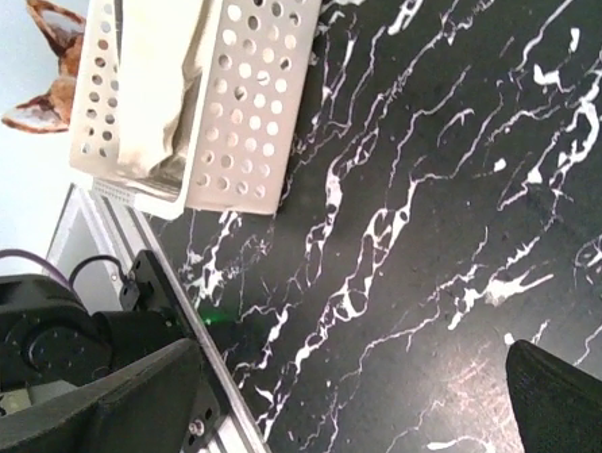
Query: Say how far the tool tip is from the basket at [247, 85].
A: 0.04 m
B: 0.07 m
C: 0.25 m
D: 0.13 m
Result: C
Query: What is the depth gap between the gripper fingertips and the glove at [173, 73], along the approach direction only?
A: 0.28 m
B: 0.56 m
Result: A
Query: Does the glove at [173, 73] lie left or right of the jaws?
A: left
B: right
Result: A
